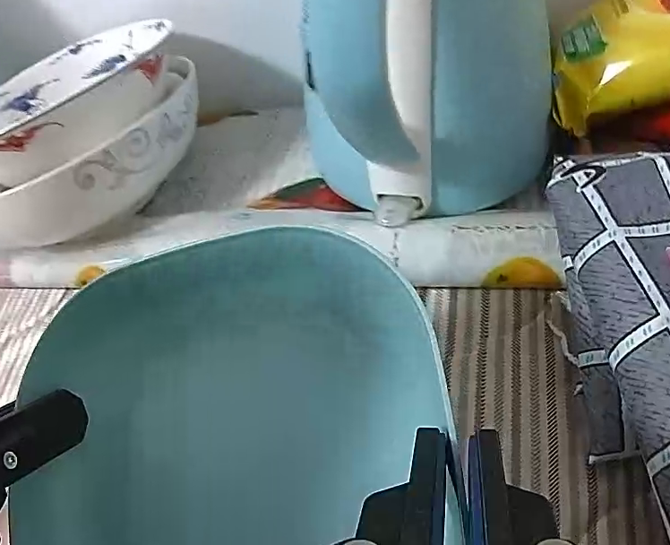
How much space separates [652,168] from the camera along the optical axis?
21.1 centimetres

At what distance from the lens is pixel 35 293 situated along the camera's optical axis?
349 mm

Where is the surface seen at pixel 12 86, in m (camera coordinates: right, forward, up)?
(-0.274, 0.382, 0.152)

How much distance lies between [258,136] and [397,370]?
29.8cm

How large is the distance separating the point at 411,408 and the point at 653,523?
12.2 centimetres

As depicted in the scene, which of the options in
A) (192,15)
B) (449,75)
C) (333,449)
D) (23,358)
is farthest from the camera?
(192,15)

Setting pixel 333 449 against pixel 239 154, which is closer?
pixel 333 449

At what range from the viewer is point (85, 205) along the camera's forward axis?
0.31 meters

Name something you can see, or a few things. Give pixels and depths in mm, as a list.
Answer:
- blue kettle (428, 35): 227 mm
- teal rounded-square plate (231, 384): 182 mm

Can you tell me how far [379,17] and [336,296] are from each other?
9.6 cm

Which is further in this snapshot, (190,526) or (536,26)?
(536,26)

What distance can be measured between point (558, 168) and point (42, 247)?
0.32m

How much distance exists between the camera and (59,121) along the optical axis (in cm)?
28.5

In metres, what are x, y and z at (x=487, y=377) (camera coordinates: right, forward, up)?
(0.068, 0.238, -0.047)

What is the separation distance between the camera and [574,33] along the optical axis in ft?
0.94

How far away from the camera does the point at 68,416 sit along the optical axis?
0.16 meters

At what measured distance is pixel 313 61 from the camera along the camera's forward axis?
7.65 inches

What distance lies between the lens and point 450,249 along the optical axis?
0.26m
